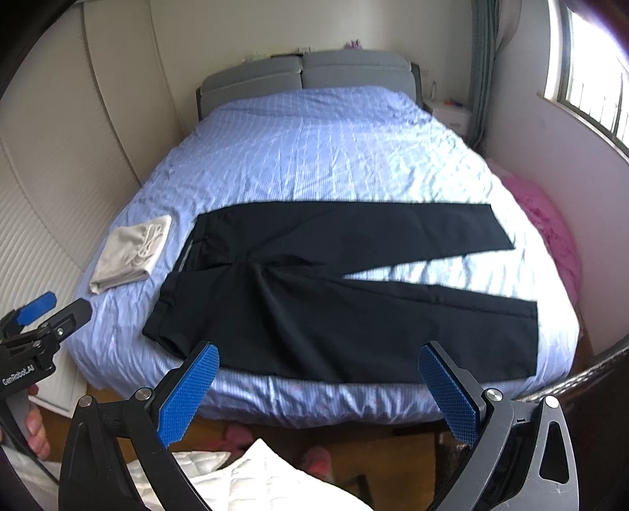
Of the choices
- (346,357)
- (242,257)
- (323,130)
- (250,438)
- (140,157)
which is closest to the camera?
(346,357)

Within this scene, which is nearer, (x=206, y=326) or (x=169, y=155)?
(x=206, y=326)

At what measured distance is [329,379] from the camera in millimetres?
406

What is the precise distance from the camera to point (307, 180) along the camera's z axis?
0.737m

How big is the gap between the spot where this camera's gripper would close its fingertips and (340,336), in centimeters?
32.8

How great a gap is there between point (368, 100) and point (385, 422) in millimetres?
1634

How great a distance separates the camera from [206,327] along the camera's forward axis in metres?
0.460

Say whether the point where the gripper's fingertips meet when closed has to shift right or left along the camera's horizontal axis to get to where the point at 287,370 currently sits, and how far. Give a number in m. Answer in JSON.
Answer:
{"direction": "left", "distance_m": 0.056}

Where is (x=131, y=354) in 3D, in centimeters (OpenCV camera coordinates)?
(-47.9, 22.0, 45.9)

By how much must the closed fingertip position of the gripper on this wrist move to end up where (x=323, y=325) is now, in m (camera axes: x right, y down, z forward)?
(0.010, 0.072, 0.326)

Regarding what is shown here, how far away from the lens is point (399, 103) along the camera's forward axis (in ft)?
4.141

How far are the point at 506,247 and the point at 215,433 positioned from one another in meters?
1.191

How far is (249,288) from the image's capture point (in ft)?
1.608

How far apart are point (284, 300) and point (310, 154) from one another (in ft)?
2.032

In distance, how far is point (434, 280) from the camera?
0.483m

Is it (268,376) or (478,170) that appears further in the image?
(478,170)

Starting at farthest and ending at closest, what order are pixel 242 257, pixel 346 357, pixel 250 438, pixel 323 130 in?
1. pixel 323 130
2. pixel 250 438
3. pixel 242 257
4. pixel 346 357

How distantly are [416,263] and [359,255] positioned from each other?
0.429 ft

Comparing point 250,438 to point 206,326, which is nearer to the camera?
point 206,326

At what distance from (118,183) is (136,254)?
1295 mm

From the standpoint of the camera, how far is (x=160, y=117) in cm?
156.5

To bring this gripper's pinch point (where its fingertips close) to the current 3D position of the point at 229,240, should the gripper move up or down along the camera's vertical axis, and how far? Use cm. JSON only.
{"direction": "up", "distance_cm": 10.9}

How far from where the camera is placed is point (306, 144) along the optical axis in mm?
915

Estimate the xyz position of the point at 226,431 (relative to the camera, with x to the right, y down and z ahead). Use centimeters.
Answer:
(-35.5, 63.4, 74.4)

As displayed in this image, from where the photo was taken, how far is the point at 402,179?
0.705 m

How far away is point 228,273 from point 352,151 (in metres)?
0.658

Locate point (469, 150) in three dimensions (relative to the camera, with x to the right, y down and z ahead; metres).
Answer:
(0.725, -0.564, 0.889)
